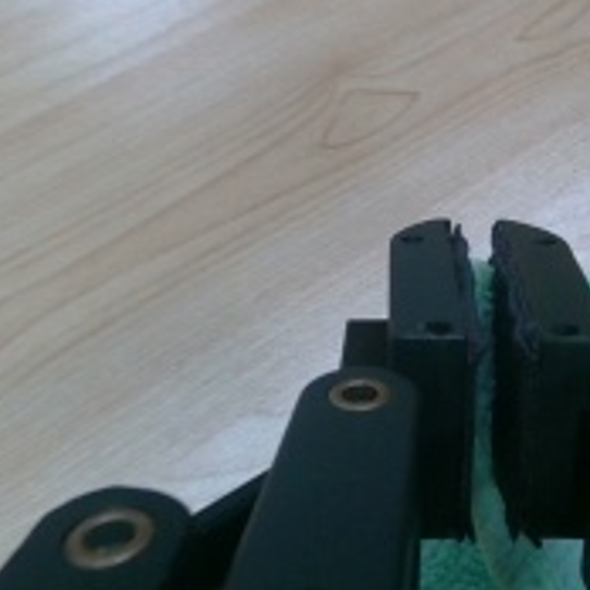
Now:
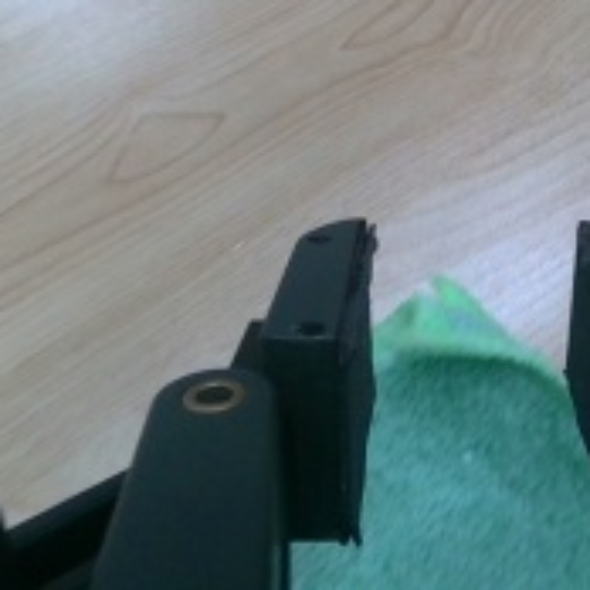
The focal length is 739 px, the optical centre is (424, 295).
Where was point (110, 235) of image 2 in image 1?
[326, 192]
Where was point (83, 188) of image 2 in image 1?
[300, 150]
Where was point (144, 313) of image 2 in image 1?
[359, 260]
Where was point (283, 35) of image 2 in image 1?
[464, 26]
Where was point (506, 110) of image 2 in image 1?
out of view
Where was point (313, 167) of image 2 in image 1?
[497, 143]
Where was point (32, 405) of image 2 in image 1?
[269, 331]
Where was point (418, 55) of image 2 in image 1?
[584, 49]
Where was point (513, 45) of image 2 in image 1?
out of view
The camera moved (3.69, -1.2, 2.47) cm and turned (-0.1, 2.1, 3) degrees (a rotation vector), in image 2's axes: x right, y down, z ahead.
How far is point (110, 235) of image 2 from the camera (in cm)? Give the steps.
In image 1: (326, 192)
Lens distortion: small
With the camera's turn undone = (326, 192) rotated by (0.1, -2.1, -3) degrees = (293, 196)
Disparity in x = 293 - 110 = 183 px
Pixels from centre = 293 - 424 = -131 px
Depth = (focal length * move right - pixels from centre * move ahead) / disparity = (739 * 3.69 - (-131) * 2.47) / 183 = (2726.91 - (-323.57)) / 183 = 3050.48 / 183 = 16.7 cm
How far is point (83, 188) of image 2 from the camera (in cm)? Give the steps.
In image 1: (300, 150)
Lens distortion: small
With the camera's turn undone = (300, 150) rotated by (0.1, -2.1, -3) degrees = (264, 155)
Disparity in x = 264 - 83 = 181 px
Pixels from centre = 264 - 424 = -160 px
Depth = (focal length * move right - pixels from centre * move ahead) / disparity = (739 * 3.69 - (-160) * 2.47) / 181 = (2726.91 - (-395.2)) / 181 = 3122.11 / 181 = 17.2 cm
